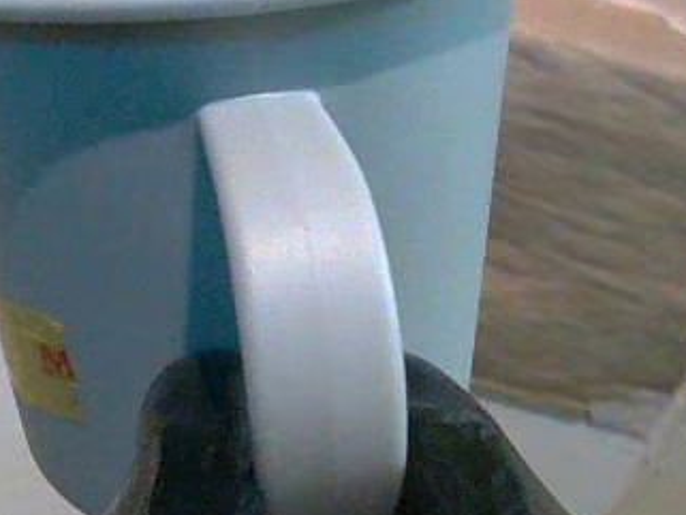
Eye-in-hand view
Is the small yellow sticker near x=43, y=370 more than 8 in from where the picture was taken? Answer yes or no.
No.
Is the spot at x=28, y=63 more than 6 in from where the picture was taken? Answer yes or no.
No.
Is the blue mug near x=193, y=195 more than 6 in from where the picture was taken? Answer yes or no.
No.
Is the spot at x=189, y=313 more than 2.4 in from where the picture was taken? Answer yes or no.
Yes.
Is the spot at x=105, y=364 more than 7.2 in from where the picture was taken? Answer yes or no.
No.
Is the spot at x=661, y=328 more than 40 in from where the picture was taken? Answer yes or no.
No.
